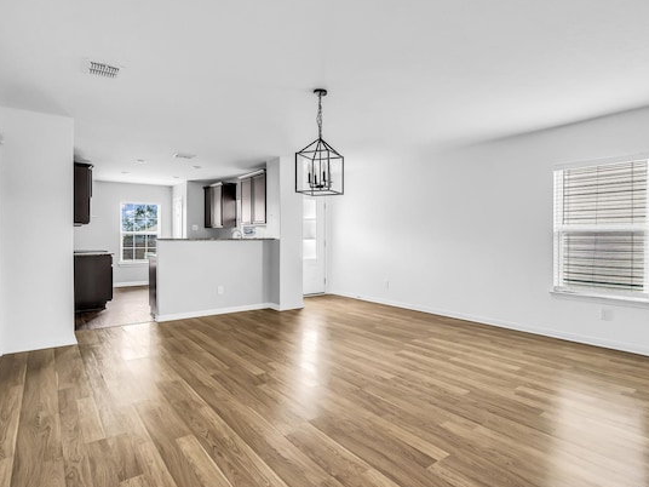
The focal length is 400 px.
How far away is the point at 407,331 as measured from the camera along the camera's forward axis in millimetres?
4928

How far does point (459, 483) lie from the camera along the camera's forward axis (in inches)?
73.8

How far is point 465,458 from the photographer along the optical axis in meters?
2.09

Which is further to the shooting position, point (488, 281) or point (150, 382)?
point (488, 281)

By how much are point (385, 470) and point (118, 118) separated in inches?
165

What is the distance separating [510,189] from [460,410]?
128 inches

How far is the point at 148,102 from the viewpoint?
3.80 metres

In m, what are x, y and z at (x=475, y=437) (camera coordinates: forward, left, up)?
(2.29, -0.88, -1.13)

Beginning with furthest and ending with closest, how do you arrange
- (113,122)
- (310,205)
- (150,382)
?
1. (310,205)
2. (113,122)
3. (150,382)

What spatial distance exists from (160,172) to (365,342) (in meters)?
5.60

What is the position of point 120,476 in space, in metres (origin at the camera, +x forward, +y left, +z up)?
(2.00, 0.99, -1.13)

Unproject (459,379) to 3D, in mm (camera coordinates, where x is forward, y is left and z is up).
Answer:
(3233, -1111, -1116)

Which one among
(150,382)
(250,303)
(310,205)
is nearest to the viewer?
(150,382)

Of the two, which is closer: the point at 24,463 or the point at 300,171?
the point at 24,463

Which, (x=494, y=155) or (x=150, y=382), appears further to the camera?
(x=494, y=155)

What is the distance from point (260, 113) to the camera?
4.08m

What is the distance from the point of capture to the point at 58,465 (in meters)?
2.11

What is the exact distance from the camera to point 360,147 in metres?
5.56

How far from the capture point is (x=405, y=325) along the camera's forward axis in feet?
17.2

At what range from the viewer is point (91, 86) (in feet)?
11.2

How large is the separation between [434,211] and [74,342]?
191 inches

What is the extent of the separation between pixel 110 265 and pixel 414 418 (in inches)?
218

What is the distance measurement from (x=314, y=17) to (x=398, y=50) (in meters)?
0.68
